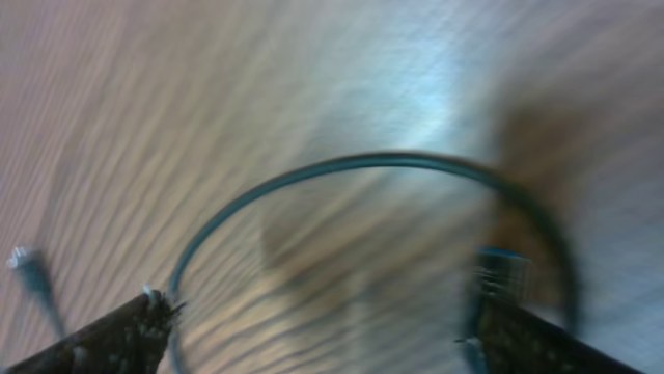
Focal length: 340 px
point-to-point distance the surface at (378, 147)–the surface at (26, 31): 0.196 meters
dist the surface at (398, 29) to the surface at (285, 162): 0.058 meters
real distance the surface at (380, 352) to the surface at (561, 257): 0.069 meters
proximity winner the surface at (398, 29) vs the surface at (285, 162): the surface at (398, 29)
